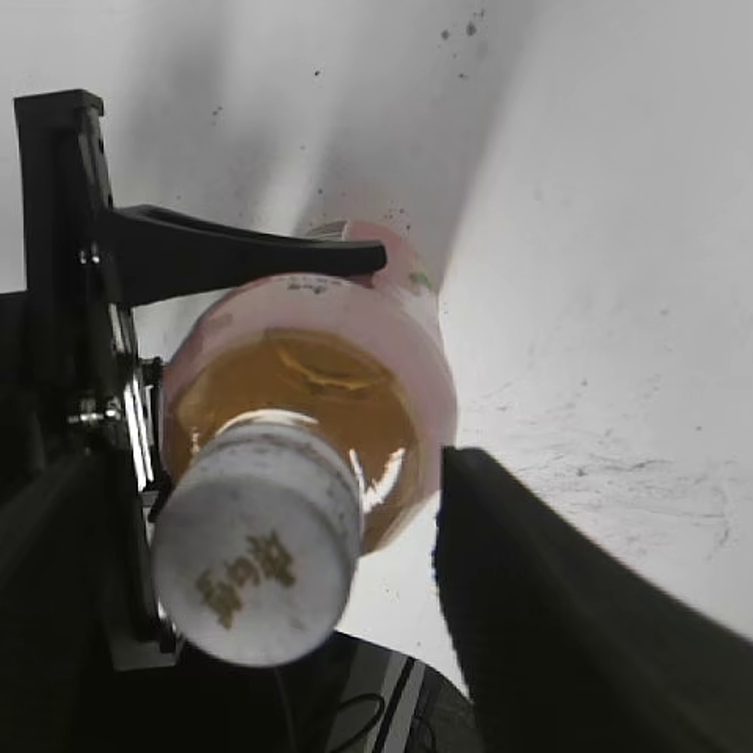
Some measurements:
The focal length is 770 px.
To remove the white-grey cap seen at (259, 529) from the shot by discarding one half, right or left, which half goes?
Answer:
left
Would pulling the white-grey cap seen at (259, 529) to the left bring it closer to the centre of the photo?
Answer:
no
